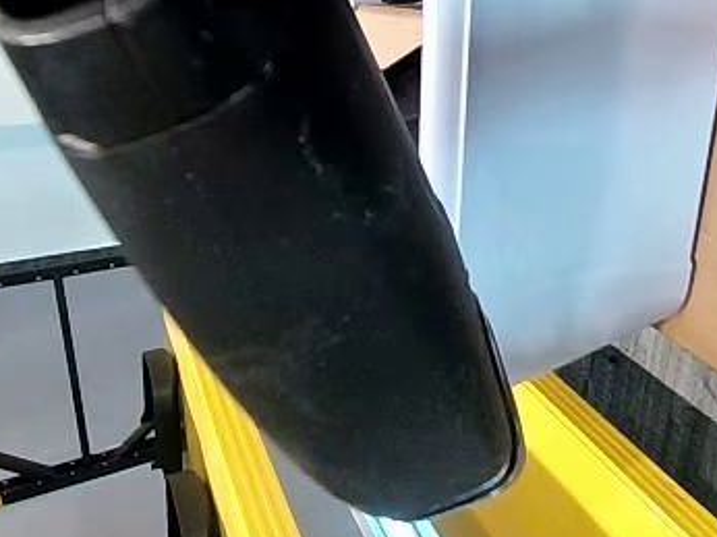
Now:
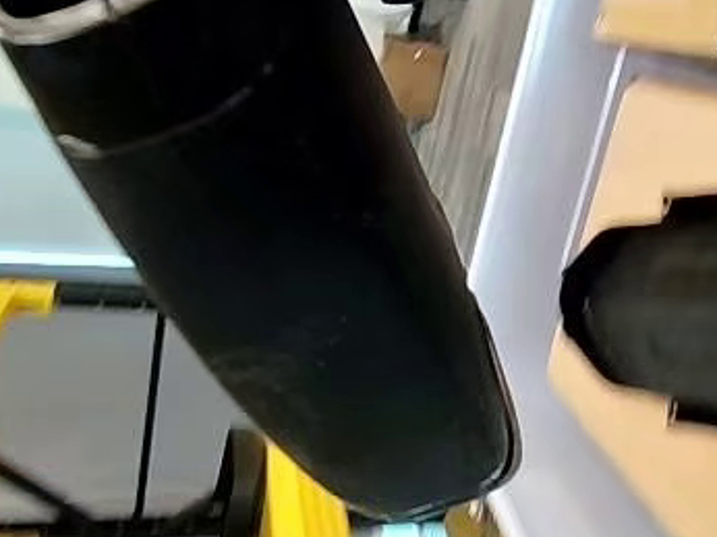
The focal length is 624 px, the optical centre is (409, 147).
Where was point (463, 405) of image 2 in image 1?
on the gripper
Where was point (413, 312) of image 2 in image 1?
on the gripper
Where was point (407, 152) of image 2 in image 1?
on the gripper
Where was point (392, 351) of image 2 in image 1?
on the gripper
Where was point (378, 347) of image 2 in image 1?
on the gripper
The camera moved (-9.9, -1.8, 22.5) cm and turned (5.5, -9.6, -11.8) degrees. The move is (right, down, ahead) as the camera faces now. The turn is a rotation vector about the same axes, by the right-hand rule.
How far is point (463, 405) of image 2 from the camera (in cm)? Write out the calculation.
In image 1: it moves with the camera, so can't triangulate
Depth ≈ 8.1 cm
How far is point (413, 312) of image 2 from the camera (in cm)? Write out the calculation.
In image 1: it moves with the camera, so can't triangulate
Depth ≈ 7.1 cm
